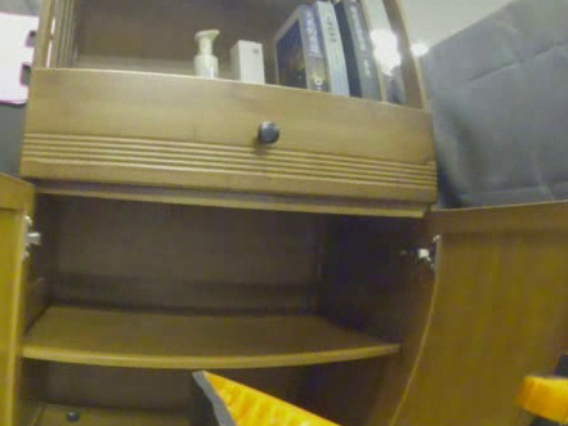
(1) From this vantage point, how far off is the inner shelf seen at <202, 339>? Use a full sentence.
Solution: Seen from the camera, the inner shelf seen at <202, 339> lies at a depth of 59 cm.
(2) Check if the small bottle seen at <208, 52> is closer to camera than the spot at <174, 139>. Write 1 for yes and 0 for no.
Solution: 0
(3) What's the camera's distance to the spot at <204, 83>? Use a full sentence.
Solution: The picture puts the spot at <204, 83> at a depth of 49 cm.
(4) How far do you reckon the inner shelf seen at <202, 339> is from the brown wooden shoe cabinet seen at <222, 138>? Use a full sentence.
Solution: The brown wooden shoe cabinet seen at <222, 138> lies at a distance from the inner shelf seen at <202, 339> of about 33 cm.
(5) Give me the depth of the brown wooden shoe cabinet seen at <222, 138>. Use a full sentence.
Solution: The brown wooden shoe cabinet seen at <222, 138> is at a depth of 50 cm.
